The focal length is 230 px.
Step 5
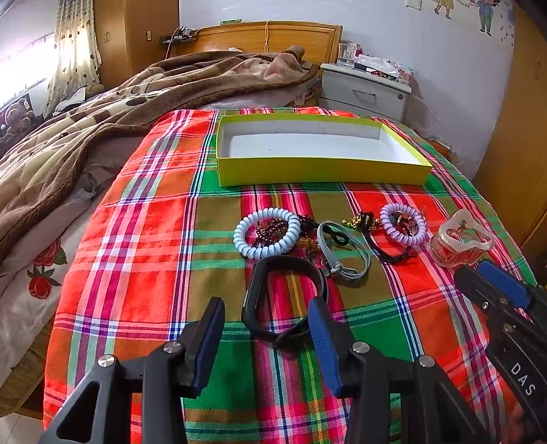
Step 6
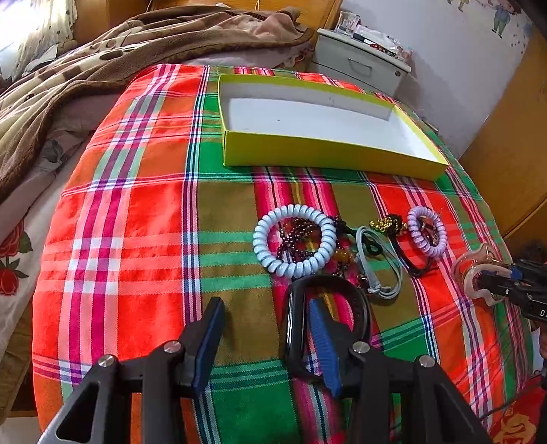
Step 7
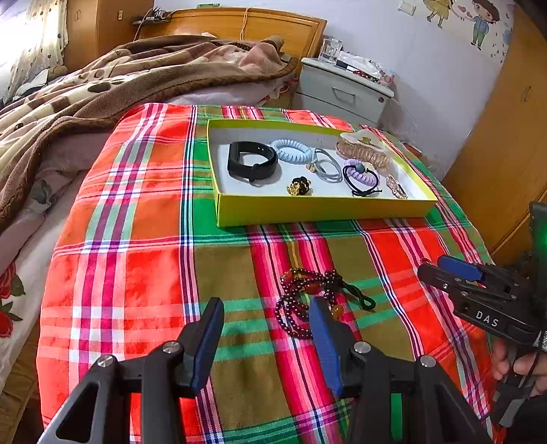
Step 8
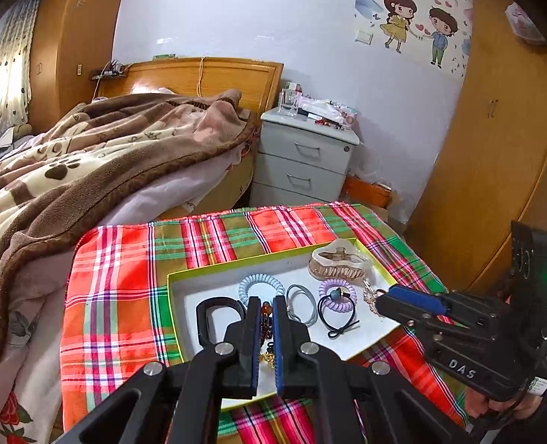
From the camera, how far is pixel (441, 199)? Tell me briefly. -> Looks like 1037 millimetres.
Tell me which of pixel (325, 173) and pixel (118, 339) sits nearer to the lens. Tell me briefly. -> pixel (118, 339)
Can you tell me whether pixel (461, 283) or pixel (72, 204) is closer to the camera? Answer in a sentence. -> Pretty sure it's pixel (72, 204).
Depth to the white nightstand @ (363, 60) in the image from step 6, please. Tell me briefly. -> About 714 millimetres from the camera.
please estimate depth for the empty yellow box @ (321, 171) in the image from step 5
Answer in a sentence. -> I'd estimate 243 millimetres.
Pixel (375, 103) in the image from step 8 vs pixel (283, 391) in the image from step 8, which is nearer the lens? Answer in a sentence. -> The closer one is pixel (283, 391) in the image from step 8.
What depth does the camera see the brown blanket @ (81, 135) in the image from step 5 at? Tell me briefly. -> Somewhere near 458 millimetres.
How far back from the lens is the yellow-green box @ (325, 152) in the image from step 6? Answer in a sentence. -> I'd say 189 millimetres.
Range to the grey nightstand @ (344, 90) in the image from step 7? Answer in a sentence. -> It's about 814 millimetres away.
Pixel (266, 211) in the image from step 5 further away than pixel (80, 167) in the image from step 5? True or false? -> False.
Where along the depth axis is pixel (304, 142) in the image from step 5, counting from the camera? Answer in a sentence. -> The depth is 328 millimetres.
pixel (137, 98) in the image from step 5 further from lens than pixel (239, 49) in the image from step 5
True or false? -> False.
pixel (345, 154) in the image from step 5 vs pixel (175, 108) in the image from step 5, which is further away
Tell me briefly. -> pixel (175, 108) in the image from step 5
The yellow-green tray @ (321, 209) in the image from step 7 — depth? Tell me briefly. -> 200 millimetres from the camera.
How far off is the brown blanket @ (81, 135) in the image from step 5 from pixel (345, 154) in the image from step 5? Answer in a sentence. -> I'd say 684 millimetres.
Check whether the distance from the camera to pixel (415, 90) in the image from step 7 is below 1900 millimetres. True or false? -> True.
